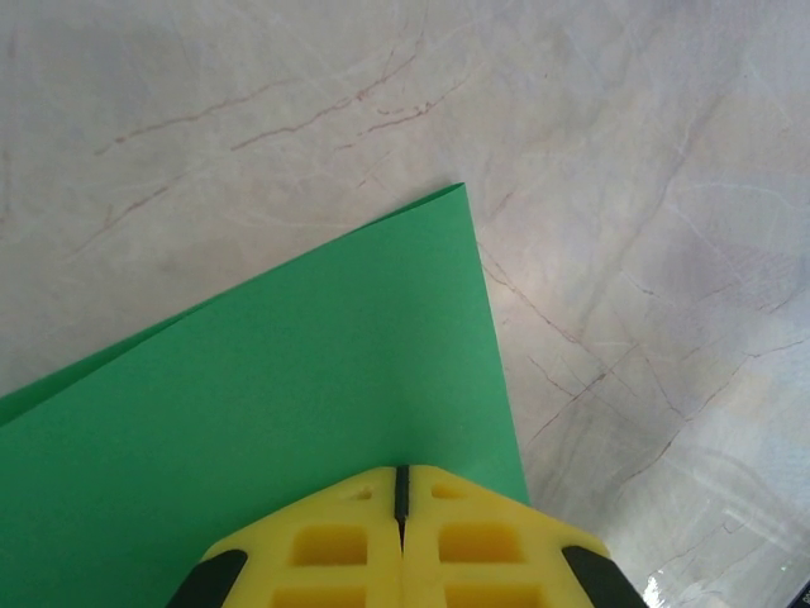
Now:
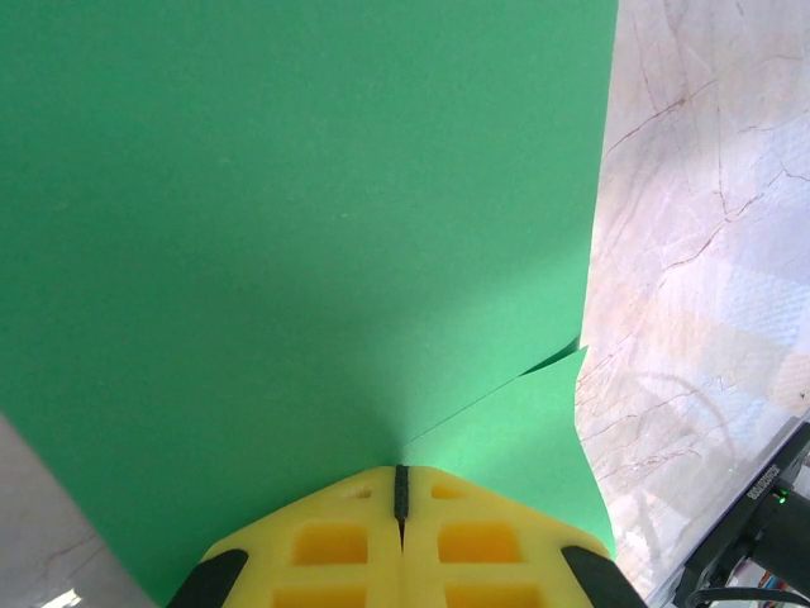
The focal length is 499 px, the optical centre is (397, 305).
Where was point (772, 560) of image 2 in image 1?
out of view
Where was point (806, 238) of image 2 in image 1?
[803, 383]
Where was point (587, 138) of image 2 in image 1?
[502, 447]
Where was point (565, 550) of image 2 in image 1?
on the gripper
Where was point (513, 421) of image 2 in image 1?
out of view
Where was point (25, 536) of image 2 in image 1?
out of view
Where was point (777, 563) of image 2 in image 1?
out of view
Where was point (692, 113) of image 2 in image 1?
[617, 376]
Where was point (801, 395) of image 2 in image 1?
out of view
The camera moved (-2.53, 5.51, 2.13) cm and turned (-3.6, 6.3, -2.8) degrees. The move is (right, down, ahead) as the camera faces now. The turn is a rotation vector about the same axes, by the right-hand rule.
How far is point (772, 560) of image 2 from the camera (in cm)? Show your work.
Same point in image 1: out of view, so can't triangulate
Depth ≈ 34.8 cm
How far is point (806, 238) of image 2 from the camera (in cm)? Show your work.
Same point in image 1: (803, 383)
Lens distortion: small
Corrected for the turn = (803, 383) rotated by (3.6, -6.3, 2.8) degrees = (713, 363)
Parallax in y = 363 − 238 = 125 px
Pixels from centre = 363 − 305 = 58 px
Depth = (focal length × move down − pixels from centre × move ahead) ÷ parallax = (499 × 5.51 − 58 × 2.13) ÷ 125 = (2749.49 − 123.54) ÷ 125 = 2625.95 ÷ 125 = 21.0 cm
